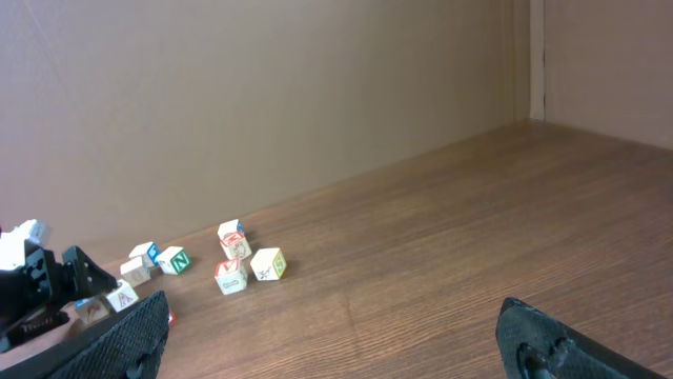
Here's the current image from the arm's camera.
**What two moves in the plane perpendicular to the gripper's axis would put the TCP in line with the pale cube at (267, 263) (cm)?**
left: 8.3, then down: 18.9

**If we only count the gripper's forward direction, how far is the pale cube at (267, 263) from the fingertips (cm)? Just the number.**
27.5

